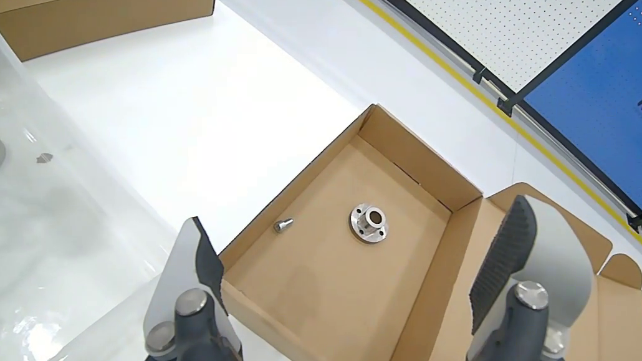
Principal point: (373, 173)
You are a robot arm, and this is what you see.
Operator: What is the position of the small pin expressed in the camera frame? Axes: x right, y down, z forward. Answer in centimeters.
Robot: (-9.0, 5.0, 33.5)
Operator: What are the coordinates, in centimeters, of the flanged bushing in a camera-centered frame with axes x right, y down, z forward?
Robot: (0.4, 5.0, 37.2)
